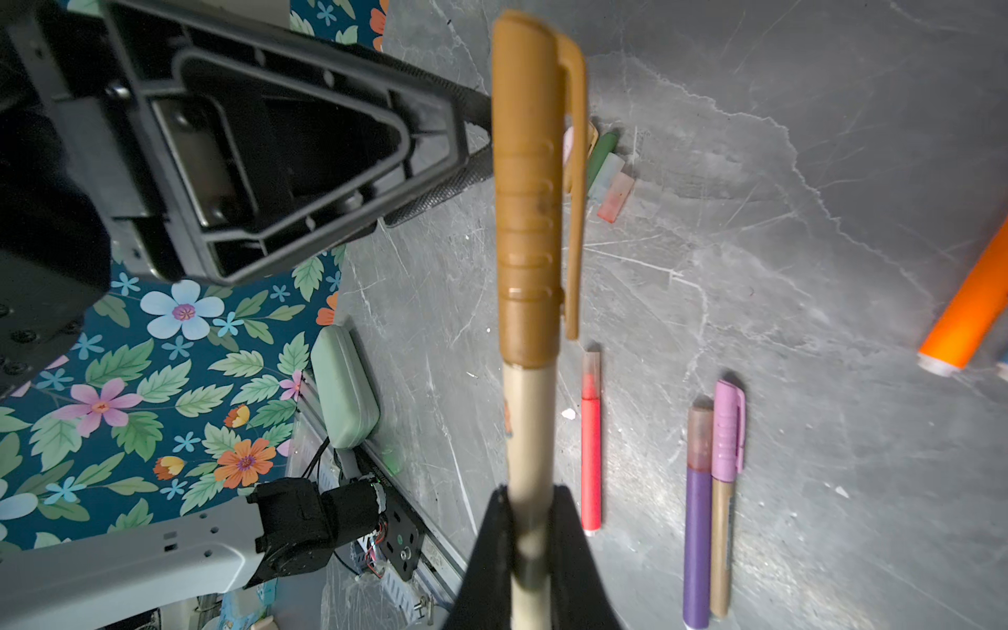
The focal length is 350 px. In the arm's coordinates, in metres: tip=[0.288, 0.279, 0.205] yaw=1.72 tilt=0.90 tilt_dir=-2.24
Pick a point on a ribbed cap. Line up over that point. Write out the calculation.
Ribbed cap: at (526, 190)
Spot straight below the gripper: (703, 417)
Error right in the image ≈ 0.028 m (measured parallel to the ground, though from here the point appears left of the landing spot)
Error up in the image ≈ 0.064 m
Image right, in the arm's axes = (cos(yaw), sin(yaw)) = (cos(1.72), sin(1.72)) = (-0.149, 0.989)
Image up, in the arm's axes = (-sin(yaw), cos(yaw)) = (-0.989, -0.149)
Move = error right × image right + error up × image up = 0.028 × (-0.149, 0.989) + 0.064 × (-0.989, -0.149) = (-0.067, 0.018) m
Target = tip + move = (0.288, 0.279) + (-0.067, 0.018) = (0.221, 0.297) m
Distance to move = √((-0.067)² + 0.018²) = 0.069 m
Already lined up (within 0.02 m)? 0.069 ≥ 0.02, so no
